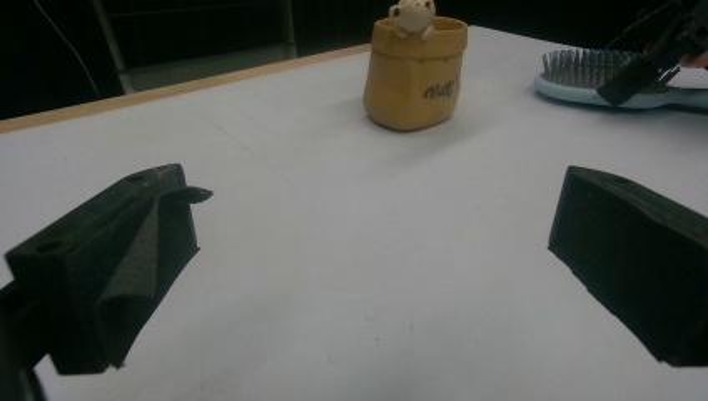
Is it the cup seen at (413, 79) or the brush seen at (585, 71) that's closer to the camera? The cup.
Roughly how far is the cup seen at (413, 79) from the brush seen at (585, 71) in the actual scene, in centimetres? Around 29.4 centimeters.
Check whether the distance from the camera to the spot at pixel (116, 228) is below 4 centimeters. No.
